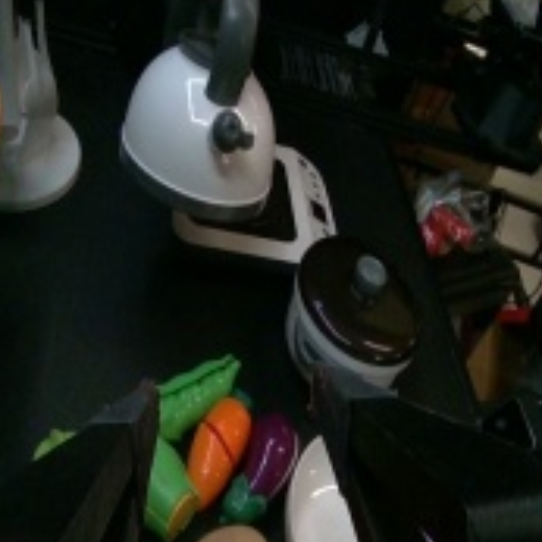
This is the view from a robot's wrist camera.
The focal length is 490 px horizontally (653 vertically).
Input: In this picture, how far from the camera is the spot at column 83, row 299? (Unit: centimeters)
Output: 42
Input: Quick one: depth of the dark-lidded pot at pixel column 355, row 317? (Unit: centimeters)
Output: 42
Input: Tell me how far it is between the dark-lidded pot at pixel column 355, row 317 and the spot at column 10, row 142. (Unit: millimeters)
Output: 343
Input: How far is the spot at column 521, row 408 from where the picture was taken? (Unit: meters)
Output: 0.47
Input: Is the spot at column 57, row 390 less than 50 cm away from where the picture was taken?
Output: yes
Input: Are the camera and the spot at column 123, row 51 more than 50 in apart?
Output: no
